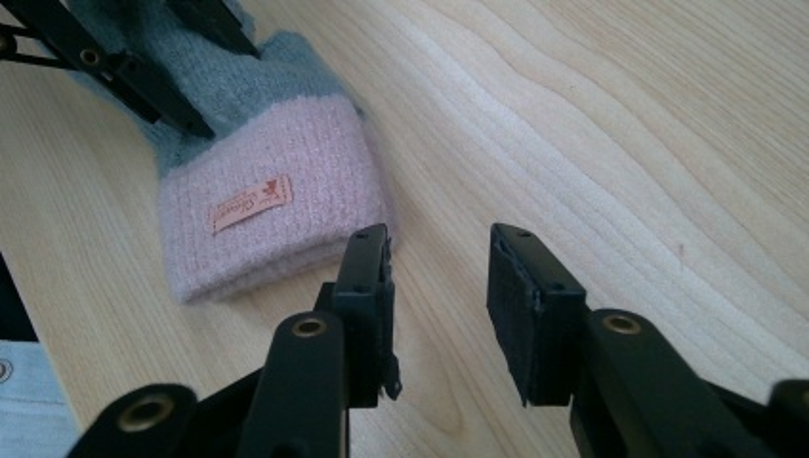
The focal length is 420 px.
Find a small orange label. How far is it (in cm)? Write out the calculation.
Location: (266, 195)
Edge pixels: (211, 219), (289, 186)
Span in pixels = √((289 - 211)² + (219 - 186)²) = 85 px
Real span ≈ 3.1 cm
Depth = focal length · real span / span in pixels = 420 · 3.1 / 85 = 15.3 cm
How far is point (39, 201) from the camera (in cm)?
18.8
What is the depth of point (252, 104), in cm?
15.9
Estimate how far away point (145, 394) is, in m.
0.06
